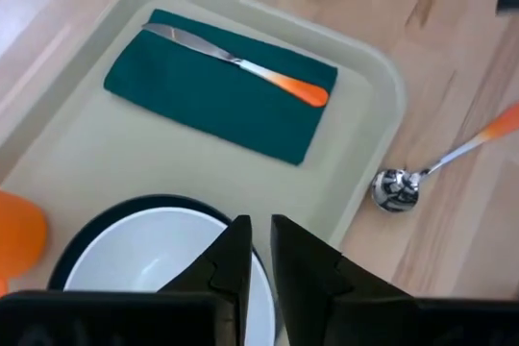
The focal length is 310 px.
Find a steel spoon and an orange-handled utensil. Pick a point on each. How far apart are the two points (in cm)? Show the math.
Steel spoon: at (396, 183), depth ≈ 28.4 cm
Orange-handled utensil: at (308, 91), depth ≈ 33.0 cm
Difference across the image ≈ 11.7 cm
Depth difference = 33.0 - 28.4 = 4.6 cm
Total distance = √(difference across the image² + depth difference²) = √(11.7² + 4.6²) = 12.6 cm
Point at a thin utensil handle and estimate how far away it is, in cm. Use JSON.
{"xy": [509, 121], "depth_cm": 30.3}
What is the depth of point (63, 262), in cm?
28.2
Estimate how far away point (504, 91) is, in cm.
31.4
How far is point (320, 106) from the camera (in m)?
0.324
